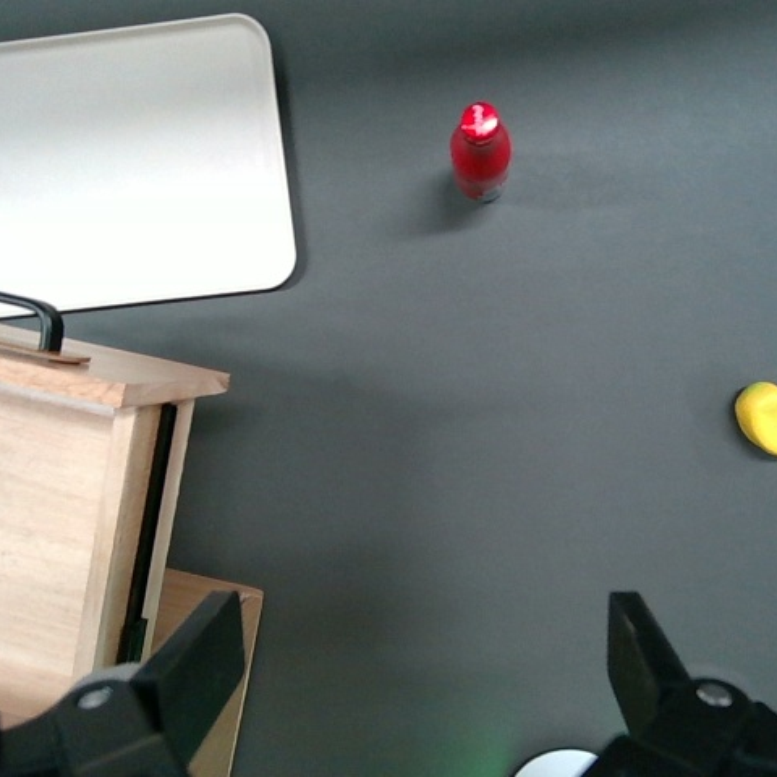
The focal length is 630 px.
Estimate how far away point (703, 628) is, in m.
0.676
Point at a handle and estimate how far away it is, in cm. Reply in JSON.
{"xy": [52, 327], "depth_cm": 40.7}
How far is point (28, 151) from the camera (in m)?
0.640
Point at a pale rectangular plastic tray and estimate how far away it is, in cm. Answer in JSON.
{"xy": [110, 174], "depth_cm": 64.1}
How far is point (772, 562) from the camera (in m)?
0.666
